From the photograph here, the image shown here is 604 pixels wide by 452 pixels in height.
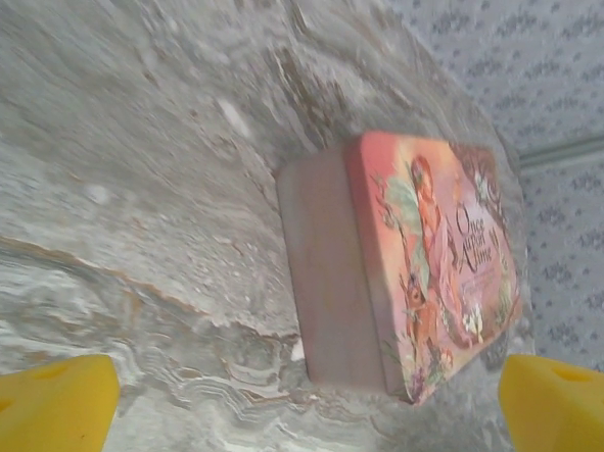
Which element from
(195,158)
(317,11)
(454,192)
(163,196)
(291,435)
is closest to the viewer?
(163,196)

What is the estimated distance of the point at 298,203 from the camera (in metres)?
0.300

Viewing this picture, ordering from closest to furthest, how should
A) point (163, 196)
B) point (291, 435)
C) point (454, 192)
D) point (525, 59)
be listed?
point (163, 196)
point (291, 435)
point (454, 192)
point (525, 59)

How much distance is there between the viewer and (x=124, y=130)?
230 millimetres

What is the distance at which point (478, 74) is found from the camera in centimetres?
63.7

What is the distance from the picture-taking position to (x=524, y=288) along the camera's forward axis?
0.711m

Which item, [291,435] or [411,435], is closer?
[291,435]

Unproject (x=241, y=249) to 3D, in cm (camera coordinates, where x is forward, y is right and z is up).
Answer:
(27.8, -4.2, -1.6)

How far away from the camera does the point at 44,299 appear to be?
18.9 cm

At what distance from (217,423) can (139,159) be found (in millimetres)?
167

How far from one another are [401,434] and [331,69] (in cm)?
35.5

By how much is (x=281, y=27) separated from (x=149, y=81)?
0.148 m

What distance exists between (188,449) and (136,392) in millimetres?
49

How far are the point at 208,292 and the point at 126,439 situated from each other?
0.090 metres

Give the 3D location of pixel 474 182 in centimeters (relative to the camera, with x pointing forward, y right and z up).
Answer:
(37.6, 16.2, 4.1)

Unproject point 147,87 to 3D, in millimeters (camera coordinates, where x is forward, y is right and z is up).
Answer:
(245, -95, 85)

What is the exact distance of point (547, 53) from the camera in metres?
0.585

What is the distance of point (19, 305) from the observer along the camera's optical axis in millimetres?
182

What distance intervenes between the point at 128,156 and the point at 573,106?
0.762m

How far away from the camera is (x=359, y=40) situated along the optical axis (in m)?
0.430

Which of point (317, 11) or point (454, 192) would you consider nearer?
point (454, 192)

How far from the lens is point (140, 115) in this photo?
0.239 meters

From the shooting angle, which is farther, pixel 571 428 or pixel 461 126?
pixel 461 126
